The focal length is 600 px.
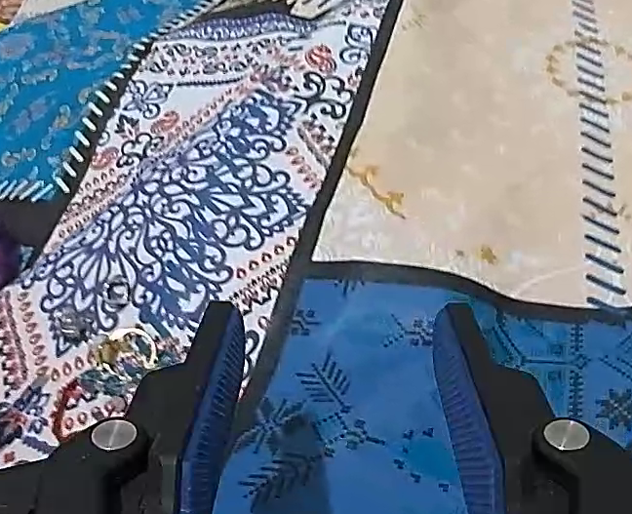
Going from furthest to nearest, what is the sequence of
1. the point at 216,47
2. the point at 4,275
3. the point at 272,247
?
the point at 216,47 → the point at 4,275 → the point at 272,247

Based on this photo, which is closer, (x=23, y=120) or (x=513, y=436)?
(x=513, y=436)

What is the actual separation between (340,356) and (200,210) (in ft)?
0.270

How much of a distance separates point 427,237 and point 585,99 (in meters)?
0.121

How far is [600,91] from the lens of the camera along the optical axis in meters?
0.254

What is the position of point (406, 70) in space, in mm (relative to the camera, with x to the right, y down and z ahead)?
(40, -82, 256)

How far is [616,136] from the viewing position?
0.766 feet

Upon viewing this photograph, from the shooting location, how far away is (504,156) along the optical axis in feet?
0.757

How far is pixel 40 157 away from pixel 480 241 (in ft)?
0.844

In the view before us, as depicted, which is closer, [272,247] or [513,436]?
[513,436]

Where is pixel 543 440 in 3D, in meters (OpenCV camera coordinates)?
(0.032, 0.027, 0.079)

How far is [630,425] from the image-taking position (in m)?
0.142

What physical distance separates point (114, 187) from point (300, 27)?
0.138 m

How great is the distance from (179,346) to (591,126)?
0.629ft

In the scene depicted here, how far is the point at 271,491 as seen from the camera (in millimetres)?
146

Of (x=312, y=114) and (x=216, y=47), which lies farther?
(x=216, y=47)

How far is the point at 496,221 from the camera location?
20.6 cm

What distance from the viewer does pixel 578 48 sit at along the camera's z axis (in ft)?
0.902

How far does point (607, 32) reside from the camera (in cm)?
28.0

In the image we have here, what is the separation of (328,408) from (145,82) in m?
0.248

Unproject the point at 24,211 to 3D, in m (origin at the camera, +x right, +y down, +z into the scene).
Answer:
(-0.161, -0.021, 0.307)

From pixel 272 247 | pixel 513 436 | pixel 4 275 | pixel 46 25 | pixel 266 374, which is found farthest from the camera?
pixel 46 25

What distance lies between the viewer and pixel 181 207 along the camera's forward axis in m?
0.225
